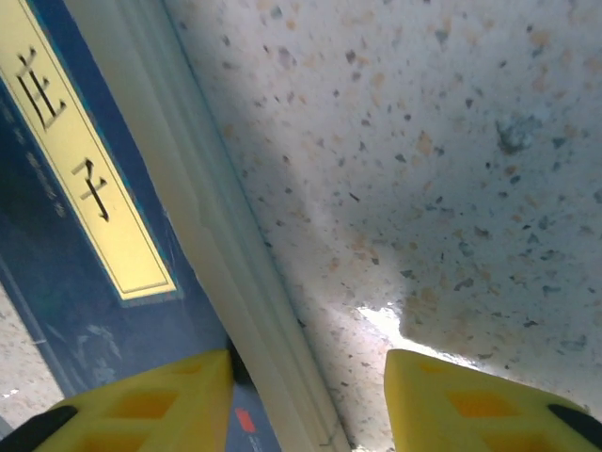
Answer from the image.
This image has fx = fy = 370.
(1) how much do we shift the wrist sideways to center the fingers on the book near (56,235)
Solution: 3.8 inches to the left
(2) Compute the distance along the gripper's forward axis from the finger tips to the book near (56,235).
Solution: ~2.2 inches
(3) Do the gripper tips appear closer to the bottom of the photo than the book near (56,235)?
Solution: yes
